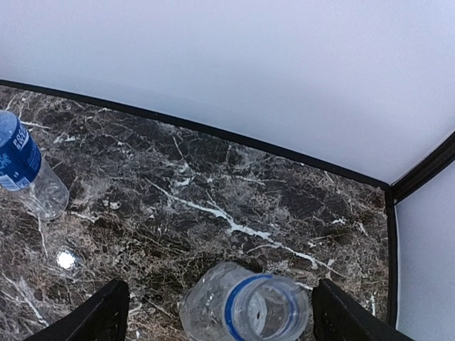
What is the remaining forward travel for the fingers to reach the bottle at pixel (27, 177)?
123 millimetres.
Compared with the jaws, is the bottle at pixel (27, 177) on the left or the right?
Left.
